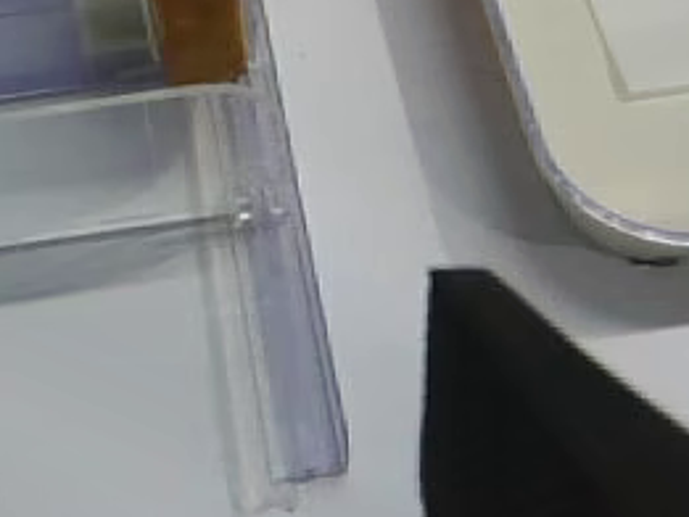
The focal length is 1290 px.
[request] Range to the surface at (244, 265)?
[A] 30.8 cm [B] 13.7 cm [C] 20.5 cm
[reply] A
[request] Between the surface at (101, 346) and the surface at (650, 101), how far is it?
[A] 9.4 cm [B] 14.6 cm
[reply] B
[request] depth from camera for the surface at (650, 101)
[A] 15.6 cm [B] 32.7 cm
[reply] B
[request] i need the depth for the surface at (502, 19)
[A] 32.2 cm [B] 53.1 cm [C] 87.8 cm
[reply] A
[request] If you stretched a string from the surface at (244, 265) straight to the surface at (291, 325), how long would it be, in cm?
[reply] 1.9 cm.
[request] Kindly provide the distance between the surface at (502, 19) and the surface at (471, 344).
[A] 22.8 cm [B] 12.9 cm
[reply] A
